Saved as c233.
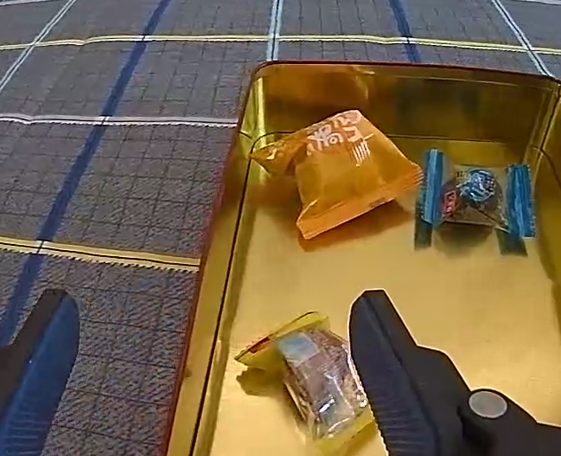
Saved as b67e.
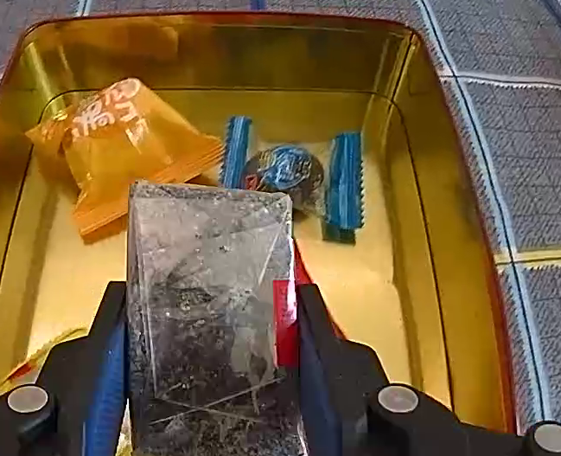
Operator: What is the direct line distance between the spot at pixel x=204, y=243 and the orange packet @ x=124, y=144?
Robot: Roughly 4.3 inches.
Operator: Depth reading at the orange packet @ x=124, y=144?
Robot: 7.8 inches.
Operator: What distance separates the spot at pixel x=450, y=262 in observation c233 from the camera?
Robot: It's roughly 9.6 inches from the lens.
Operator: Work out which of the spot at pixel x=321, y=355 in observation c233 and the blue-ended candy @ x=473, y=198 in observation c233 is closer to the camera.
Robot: The spot at pixel x=321, y=355 in observation c233, it seems.
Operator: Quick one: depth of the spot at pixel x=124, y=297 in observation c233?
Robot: Around 9.1 inches.
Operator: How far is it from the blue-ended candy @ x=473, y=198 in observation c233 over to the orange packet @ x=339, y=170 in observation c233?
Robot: I'd say 2.6 inches.
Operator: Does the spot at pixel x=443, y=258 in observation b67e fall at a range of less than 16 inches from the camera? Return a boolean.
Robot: true
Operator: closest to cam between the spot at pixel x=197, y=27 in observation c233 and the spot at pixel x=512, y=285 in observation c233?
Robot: I'd say the spot at pixel x=512, y=285 in observation c233.
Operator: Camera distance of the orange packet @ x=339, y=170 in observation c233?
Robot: The camera is 9.7 inches from the orange packet @ x=339, y=170 in observation c233.
